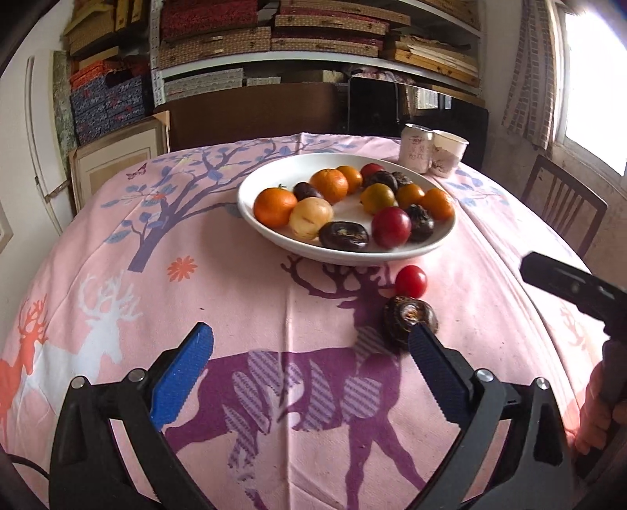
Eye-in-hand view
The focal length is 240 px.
Identify whichever of pixel <327, 189> and pixel <316, 207> lies farther from the camera.
pixel <327, 189>
camera distance: pixel <428, 66> less than pixel <190, 197>? True or false?
false
What's the length of the vector from pixel <316, 207> to pixel <327, 189>? A rough figure will do. Don't use digits.
three inches
